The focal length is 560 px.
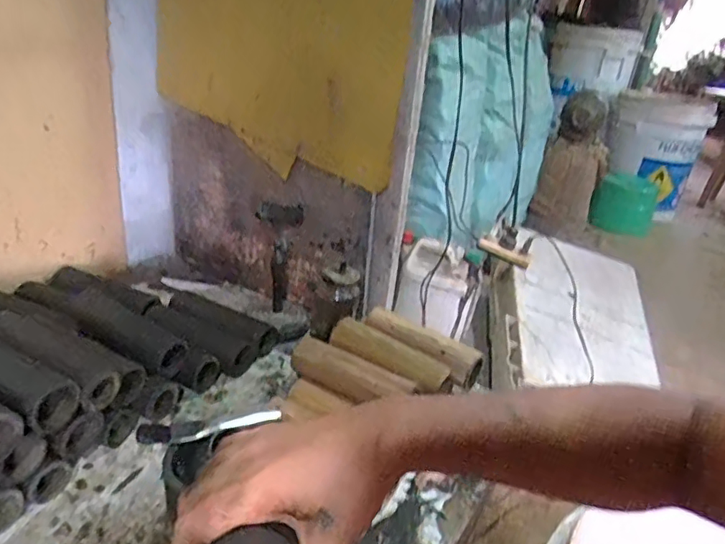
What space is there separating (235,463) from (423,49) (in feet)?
1.982

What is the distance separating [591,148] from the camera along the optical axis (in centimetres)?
205.9

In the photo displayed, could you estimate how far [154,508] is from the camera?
59.1cm

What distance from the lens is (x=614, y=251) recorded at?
2.335 meters

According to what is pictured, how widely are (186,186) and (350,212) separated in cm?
36.3

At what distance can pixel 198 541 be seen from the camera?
28.9 cm

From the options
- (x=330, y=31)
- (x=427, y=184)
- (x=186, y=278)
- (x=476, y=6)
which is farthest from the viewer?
(x=427, y=184)

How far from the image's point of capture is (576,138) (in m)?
1.992

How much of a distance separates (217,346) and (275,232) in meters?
0.230

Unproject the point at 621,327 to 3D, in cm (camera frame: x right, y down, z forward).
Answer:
(59.4, 12.8, 127.9)

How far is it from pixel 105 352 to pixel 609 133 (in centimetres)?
195.8

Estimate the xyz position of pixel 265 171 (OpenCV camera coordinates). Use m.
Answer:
(-0.157, -0.162, 0.903)

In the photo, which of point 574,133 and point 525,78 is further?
point 574,133

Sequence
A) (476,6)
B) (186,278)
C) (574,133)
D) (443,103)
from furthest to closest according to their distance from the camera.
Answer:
(574,133) → (443,103) → (186,278) → (476,6)

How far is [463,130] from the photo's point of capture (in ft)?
4.777

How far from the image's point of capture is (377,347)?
75.4cm

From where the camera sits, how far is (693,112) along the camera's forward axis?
2481 millimetres

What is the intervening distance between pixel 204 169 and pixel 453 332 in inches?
23.75

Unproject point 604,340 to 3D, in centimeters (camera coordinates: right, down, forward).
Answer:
(54.3, 15.4, 125.1)

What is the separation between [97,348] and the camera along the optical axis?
69.7cm

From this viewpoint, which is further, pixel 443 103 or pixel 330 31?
pixel 443 103

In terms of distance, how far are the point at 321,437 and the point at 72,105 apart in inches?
29.93

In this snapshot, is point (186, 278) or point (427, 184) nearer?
point (186, 278)
